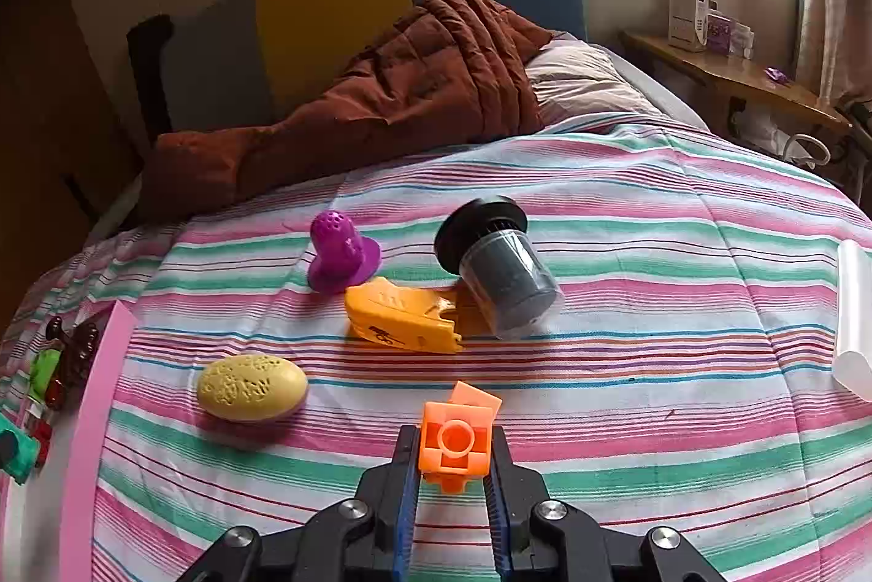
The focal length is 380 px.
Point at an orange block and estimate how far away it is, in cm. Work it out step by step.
Pixel: (457, 433)
Endpoints: (420, 446), (490, 451)
Apparent size = sqrt((490 - 420)^2 + (451 - 446)^2) = 70 px
Actual size: about 2.0 cm
Distance = focal length * actual size / apparent size = 380 * 2.0 / 70 = 10.9 cm
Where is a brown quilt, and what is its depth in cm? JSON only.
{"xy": [443, 78], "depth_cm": 32.1}
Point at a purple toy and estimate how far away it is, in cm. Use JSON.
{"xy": [348, 258], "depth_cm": 24.3}
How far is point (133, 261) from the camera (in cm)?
33.6
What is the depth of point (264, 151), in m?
0.32
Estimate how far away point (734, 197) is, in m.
0.25
